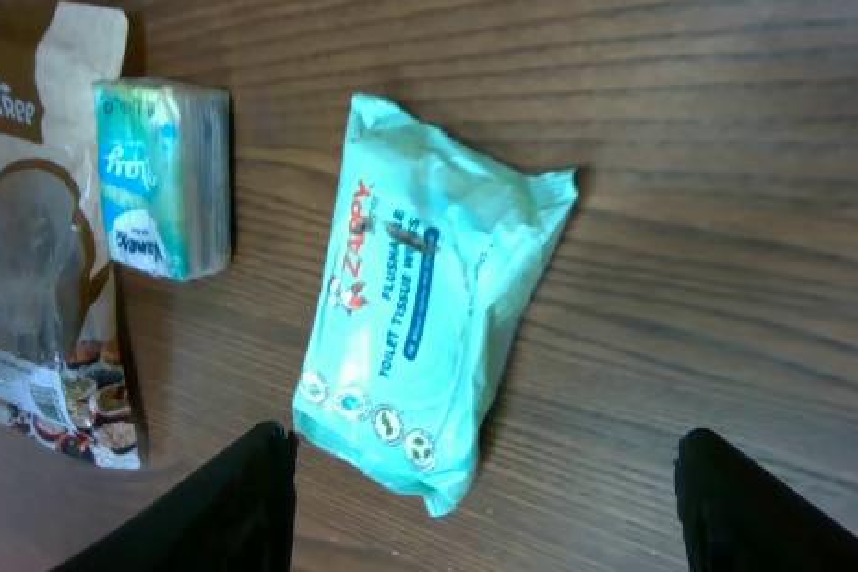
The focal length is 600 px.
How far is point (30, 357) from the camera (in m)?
0.28
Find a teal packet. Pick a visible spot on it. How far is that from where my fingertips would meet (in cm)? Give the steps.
Where the fingertips would meet: at (500, 456), depth ≈ 9.5 cm
Teal packet: at (447, 222), depth ≈ 17.4 cm
Forward = object depth - fingertip depth = 17.4 - 9.5 = 7.9 cm
Right of the fingertips ≈ -1.6 cm
Down from the fingertips ≈ -3.9 cm
Total distance = sqrt(forward^2 + right^2 + down^2) = sqrt(7.9^2 + (-1.6)^2 + (-3.9)^2) = 9.0 cm
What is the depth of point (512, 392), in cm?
20.5
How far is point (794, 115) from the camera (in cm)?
15.1
